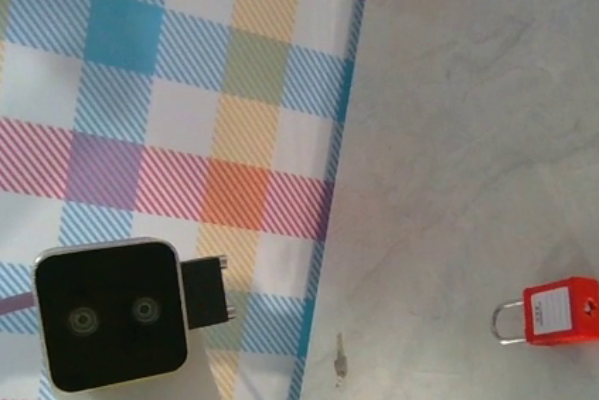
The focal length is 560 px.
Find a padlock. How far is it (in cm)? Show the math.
Position in the image: (564, 315)
Edge pixels: (543, 285), (549, 345)
Apparent size = sqrt((549 - 543)^2 + (345 - 285)^2) = 60 px
Actual size: about 3.9 cm
Distance from the camera = focal length * actual size / apparent size = 560 * 3.9 / 60 = 36.4 cm
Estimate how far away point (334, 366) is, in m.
0.68
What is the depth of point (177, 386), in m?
0.18
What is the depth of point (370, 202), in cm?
64.9
